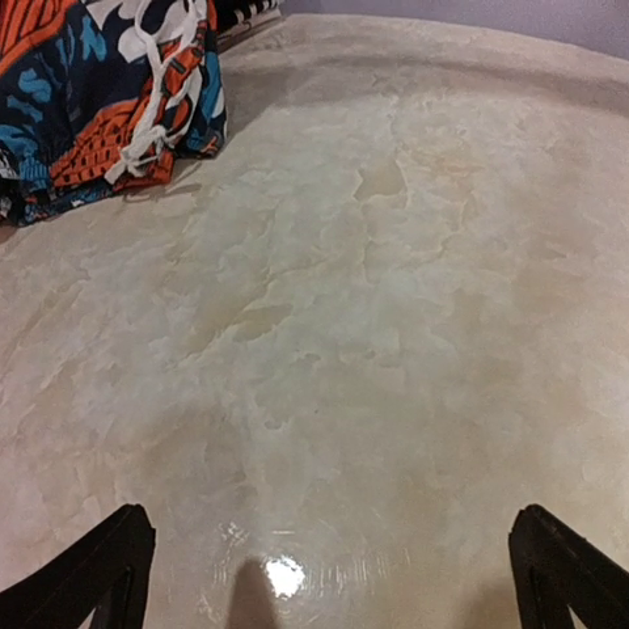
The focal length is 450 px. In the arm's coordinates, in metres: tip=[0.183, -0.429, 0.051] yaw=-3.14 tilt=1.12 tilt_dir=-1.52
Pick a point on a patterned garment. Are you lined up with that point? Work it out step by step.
Patterned garment: pixel (95, 91)
Going straight down, the gripper lands at: (345, 562)
Error right in the picture: about -0.146 m
Error up in the picture: about 0.233 m
Picture right, in the arm's axes = (cos(yaw), sin(yaw)) = (cos(-3.14), sin(-3.14)) = (-1.000, -0.002)
Picture up, in the arm's axes = (-sin(yaw), cos(yaw)) = (0.002, -1.000)
Move = error right * picture right + error up * picture up = -0.146 * (-1.000, -0.002) + 0.233 * (0.002, -1.000) = (0.146, -0.233) m
Target = tip + move = (0.183, -0.429) + (0.146, -0.233) = (0.329, -0.662) m
Length of the move = sqrt(0.146^2 + (-0.233)^2) = 0.275 m
Lined up (within 0.02 m)? 0.275 >= 0.02, so no
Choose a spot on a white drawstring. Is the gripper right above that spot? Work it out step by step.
White drawstring: pixel (151, 134)
Going straight down, the gripper lands at: (345, 562)
Error right in the picture: about -0.114 m
Error up in the picture: about 0.225 m
Picture right, in the arm's axes = (cos(yaw), sin(yaw)) = (cos(-3.14), sin(-3.14)) = (-1.000, -0.002)
Picture up, in the arm's axes = (-sin(yaw), cos(yaw)) = (0.002, -1.000)
Move = error right * picture right + error up * picture up = -0.114 * (-1.000, -0.002) + 0.225 * (0.002, -1.000) = (0.114, -0.225) m
Target = tip + move = (0.183, -0.429) + (0.114, -0.225) = (0.297, -0.654) m
Length of the move = sqrt(0.114^2 + (-0.225)^2) = 0.252 m
Lined up (within 0.02 m)? 0.252 >= 0.02, so no
